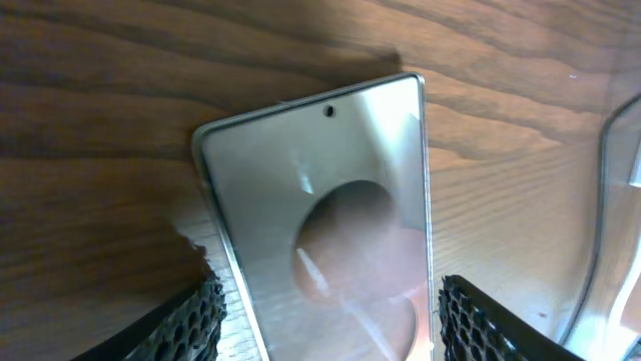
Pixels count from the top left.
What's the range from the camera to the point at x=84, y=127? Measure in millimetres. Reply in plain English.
Judging by eye, the point at x=84, y=127 is 69 mm from the camera.
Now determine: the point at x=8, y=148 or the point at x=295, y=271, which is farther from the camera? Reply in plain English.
Of the point at x=8, y=148 and the point at x=295, y=271, the one sitting further away is the point at x=295, y=271.
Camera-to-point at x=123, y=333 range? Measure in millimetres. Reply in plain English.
Relative to the camera, the point at x=123, y=333 sits at a depth of 62 mm.
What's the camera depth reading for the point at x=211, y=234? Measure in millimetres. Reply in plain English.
The range from the camera to the point at x=211, y=234 is 91 mm.
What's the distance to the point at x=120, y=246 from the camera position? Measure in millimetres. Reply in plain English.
From where the picture was taken, the point at x=120, y=246 is about 79 mm away.
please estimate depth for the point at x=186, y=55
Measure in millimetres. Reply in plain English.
The range from the camera to the point at x=186, y=55 is 77 mm.
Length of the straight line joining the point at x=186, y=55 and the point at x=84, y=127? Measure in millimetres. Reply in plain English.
Between the point at x=186, y=55 and the point at x=84, y=127, the distance is 27 mm.
